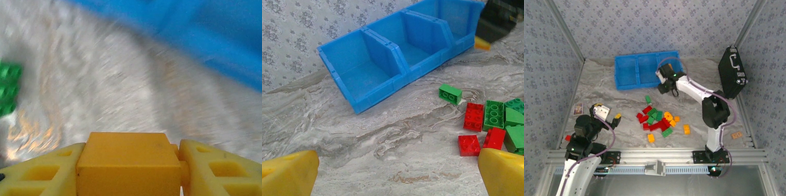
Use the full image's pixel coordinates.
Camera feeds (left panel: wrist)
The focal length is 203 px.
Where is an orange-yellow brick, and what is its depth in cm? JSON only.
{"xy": [126, 156], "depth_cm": 7.8}
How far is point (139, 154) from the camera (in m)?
0.079
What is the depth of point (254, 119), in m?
0.198
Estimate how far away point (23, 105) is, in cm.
18.4
